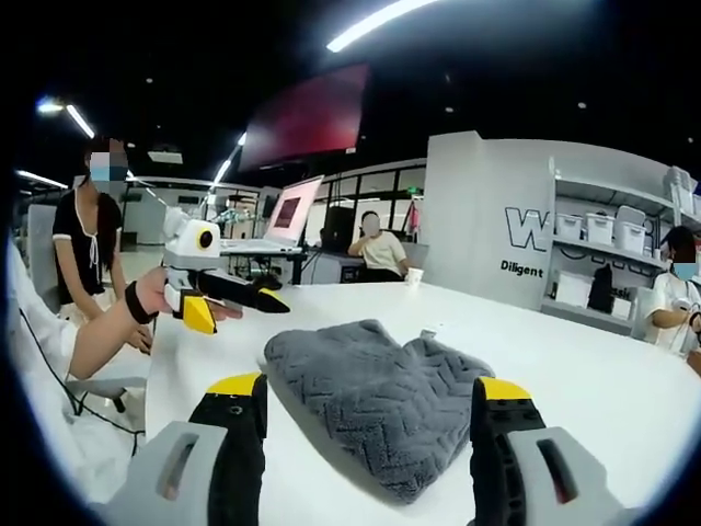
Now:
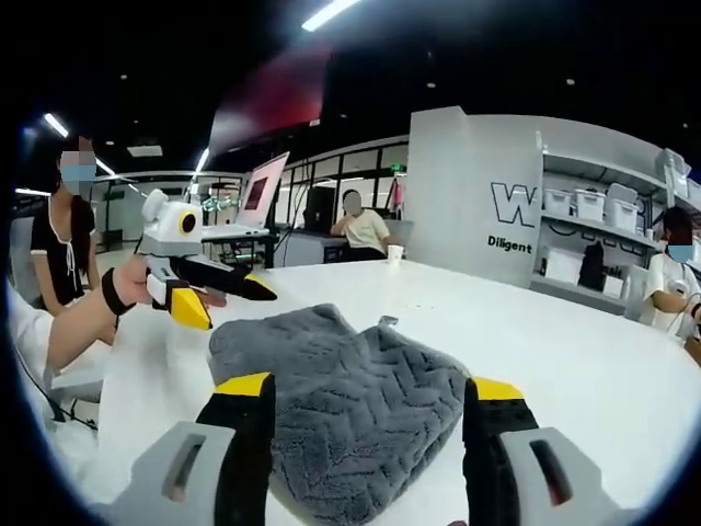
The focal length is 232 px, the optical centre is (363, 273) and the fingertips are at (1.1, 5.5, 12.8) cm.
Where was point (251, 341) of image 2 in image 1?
[311, 348]
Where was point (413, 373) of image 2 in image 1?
[453, 372]
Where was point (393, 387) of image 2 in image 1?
[439, 383]
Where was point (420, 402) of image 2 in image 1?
[460, 394]
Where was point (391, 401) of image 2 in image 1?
[438, 393]
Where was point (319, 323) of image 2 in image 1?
[366, 336]
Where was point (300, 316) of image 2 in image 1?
[349, 328]
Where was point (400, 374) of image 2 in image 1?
[443, 373]
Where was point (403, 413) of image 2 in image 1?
[449, 401]
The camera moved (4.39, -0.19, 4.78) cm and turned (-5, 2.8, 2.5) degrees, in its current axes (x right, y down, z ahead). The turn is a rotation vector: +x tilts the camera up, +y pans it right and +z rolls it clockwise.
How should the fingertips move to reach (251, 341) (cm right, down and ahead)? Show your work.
In image 1: (311, 348)
Lens distortion: too large to triangulate
Estimated depth ≈ 20.6 cm
Right of the camera ≈ -11.2 cm
Down from the camera ≈ 6.8 cm
From the fingertips = (right, down, depth) − fingertips = (-11.2, 6.8, 20.6) − (1.1, 5.5, 12.8) = (-12.3, 1.3, 7.8) cm
Is that point where the fingertips would close? no
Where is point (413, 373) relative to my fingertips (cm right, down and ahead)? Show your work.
In image 1: (453, 372)
Lens distortion: too large to triangulate
Estimated depth ≈ 16.8 cm
Right of the camera ≈ 4.0 cm
Down from the camera ≈ 7.8 cm
From the fingertips = (right, down, depth) − fingertips = (4.0, 7.8, 16.8) − (1.1, 5.5, 12.8) = (2.9, 2.3, 4.0) cm
Is that point where the fingertips would close? no
